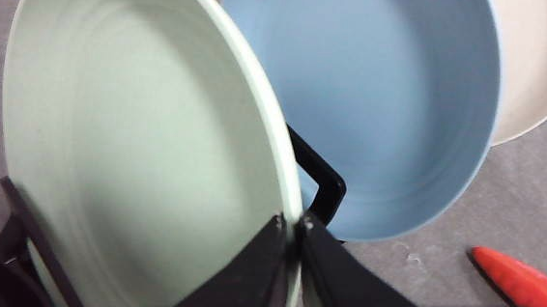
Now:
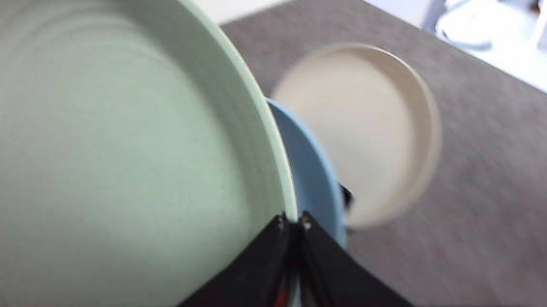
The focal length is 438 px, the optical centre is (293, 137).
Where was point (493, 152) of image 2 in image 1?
out of view
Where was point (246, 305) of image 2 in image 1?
on the gripper
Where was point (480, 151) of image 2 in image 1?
out of view
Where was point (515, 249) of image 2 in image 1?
out of view
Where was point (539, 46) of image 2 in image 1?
out of view
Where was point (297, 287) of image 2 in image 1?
on the gripper
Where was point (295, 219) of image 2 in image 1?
on the gripper
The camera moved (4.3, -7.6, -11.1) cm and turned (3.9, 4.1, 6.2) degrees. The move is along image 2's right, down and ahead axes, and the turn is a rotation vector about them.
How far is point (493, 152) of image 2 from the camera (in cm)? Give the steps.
In image 1: out of view, so can't triangulate
Depth ~ 66.0 cm
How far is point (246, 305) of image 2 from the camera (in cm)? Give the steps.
In image 1: it moves with the camera, so can't triangulate
Depth ~ 8.0 cm
